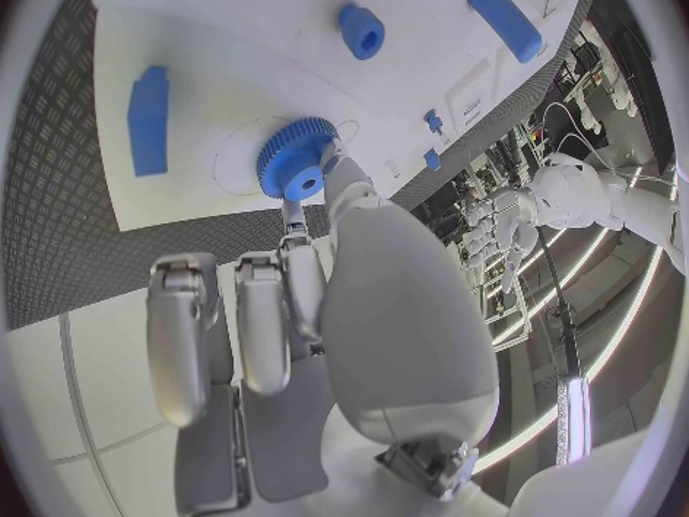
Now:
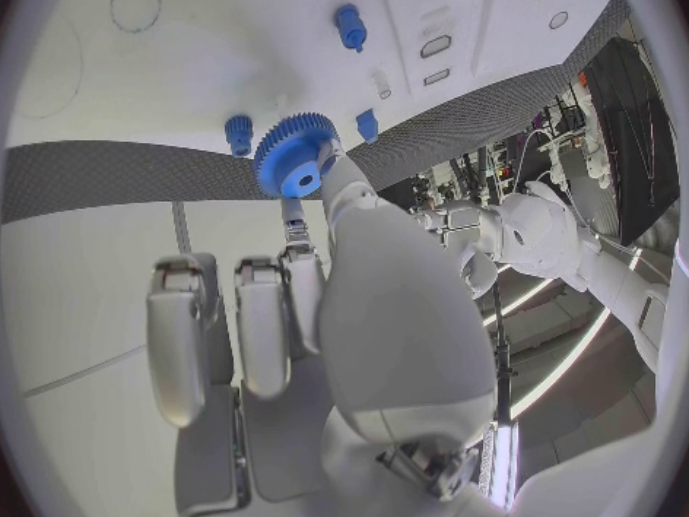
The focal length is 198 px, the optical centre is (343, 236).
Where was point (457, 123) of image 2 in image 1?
[486, 127]
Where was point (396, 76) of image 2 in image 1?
[448, 126]
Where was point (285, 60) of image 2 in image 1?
[396, 142]
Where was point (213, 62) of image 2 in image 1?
[364, 152]
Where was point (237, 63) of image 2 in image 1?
[374, 150]
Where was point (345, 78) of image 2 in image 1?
[422, 138]
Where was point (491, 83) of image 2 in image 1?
[505, 97]
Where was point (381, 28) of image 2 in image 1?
[443, 110]
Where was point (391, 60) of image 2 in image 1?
[446, 120]
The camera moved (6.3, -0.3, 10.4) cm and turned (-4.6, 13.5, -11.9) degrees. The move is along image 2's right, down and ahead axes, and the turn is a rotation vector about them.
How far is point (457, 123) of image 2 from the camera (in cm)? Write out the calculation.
Same point in image 1: (486, 127)
Lens distortion: too large to triangulate
Depth by eye ≈ 28.1 cm
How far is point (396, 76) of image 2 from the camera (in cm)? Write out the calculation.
Same point in image 1: (448, 126)
Lens distortion: too large to triangulate
Depth by eye ≈ 14.5 cm
